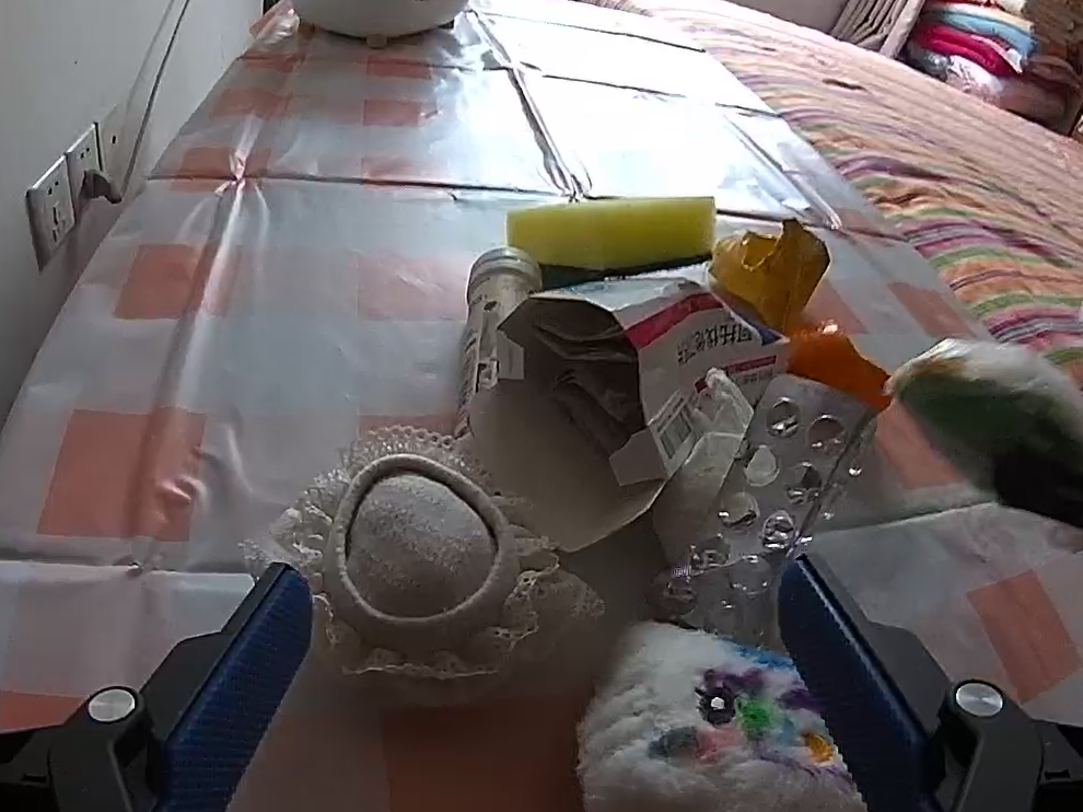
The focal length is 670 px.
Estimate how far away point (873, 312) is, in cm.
37.8
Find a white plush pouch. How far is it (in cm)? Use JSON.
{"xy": [719, 755], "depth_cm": 12.2}
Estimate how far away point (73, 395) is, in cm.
20.9
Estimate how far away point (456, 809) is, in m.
0.14
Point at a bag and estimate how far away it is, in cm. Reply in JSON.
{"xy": [994, 406], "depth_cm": 18.3}
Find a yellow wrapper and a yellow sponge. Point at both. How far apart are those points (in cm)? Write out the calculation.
Yellow wrapper: at (769, 269), depth ≈ 31.7 cm
Yellow sponge: at (609, 224), depth ≈ 25.2 cm
Difference in the image plane ≈ 8.7 cm
Depth difference = 31.7 − 25.2 = 6.5 cm
Straight-line distance = √(difference in the image plane² + depth difference²) = √(8.7² + 6.5²) = 10.9 cm
